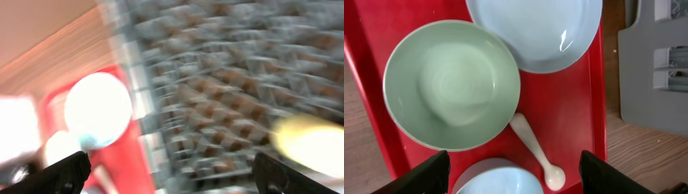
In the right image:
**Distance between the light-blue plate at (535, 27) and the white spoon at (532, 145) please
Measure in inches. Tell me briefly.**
Roughly 6.3 in in a straight line.

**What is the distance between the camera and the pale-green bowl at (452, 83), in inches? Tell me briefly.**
Maybe 7.9 in.

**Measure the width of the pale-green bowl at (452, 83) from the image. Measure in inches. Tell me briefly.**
Around 4.7 in, I'd say.

